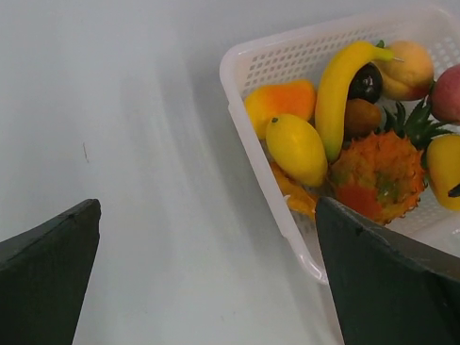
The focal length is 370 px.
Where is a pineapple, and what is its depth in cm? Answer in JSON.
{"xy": [376, 176], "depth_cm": 38.7}
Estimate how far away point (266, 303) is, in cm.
42.5
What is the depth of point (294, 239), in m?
0.343
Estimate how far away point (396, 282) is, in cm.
8.5
